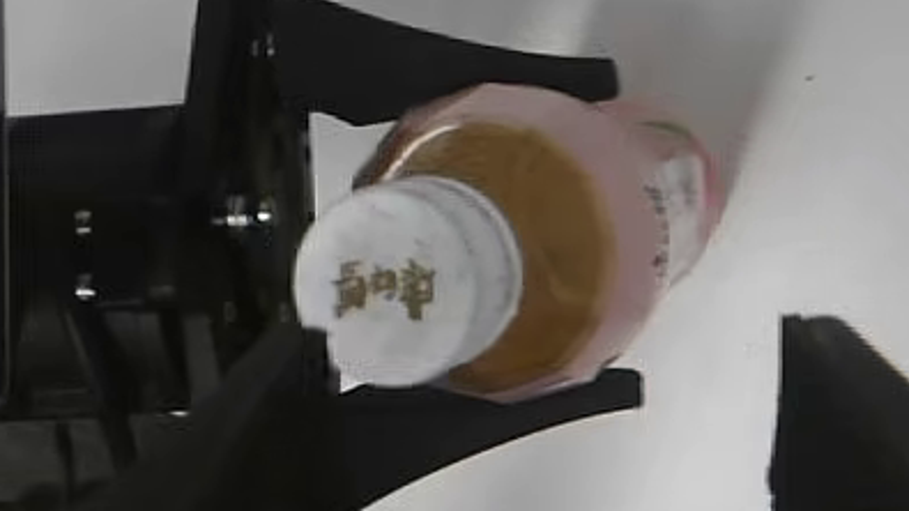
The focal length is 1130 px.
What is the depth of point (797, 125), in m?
0.361
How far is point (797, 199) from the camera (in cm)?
36.3
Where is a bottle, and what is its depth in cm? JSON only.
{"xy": [521, 222], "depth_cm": 19.2}
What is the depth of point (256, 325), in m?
0.237
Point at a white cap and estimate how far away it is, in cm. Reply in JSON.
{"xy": [408, 270], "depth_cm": 16.0}
